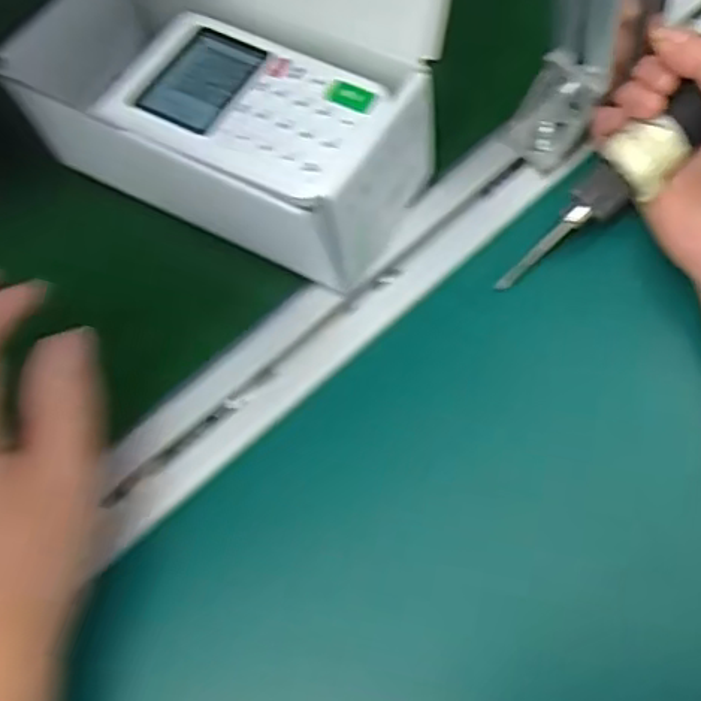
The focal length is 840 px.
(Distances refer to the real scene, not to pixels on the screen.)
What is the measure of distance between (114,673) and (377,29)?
318 mm

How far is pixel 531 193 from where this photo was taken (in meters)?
0.418

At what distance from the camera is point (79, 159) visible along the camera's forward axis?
453 mm

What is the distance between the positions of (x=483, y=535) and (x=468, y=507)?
1.5cm

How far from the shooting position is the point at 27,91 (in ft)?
1.365

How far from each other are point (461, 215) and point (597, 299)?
83mm

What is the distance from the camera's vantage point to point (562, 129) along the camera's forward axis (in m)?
0.418

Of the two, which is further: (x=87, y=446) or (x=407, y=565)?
(x=407, y=565)

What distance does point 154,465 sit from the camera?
1.380 ft

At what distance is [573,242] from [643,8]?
11.2 centimetres

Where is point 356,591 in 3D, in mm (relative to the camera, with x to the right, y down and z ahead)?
(5, 110, 405)

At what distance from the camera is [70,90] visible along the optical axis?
0.433 m

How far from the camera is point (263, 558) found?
15.76 inches

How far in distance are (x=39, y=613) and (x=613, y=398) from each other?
0.856 feet

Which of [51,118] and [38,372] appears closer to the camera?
[38,372]

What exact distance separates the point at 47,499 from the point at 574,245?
0.824ft

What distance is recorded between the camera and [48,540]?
0.362 meters

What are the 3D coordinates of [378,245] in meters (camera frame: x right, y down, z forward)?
(0.015, -0.053, 0.417)

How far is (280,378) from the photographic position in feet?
1.383

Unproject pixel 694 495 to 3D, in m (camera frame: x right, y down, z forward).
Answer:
(0.159, 0.067, 0.377)

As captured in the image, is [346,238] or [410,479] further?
[410,479]
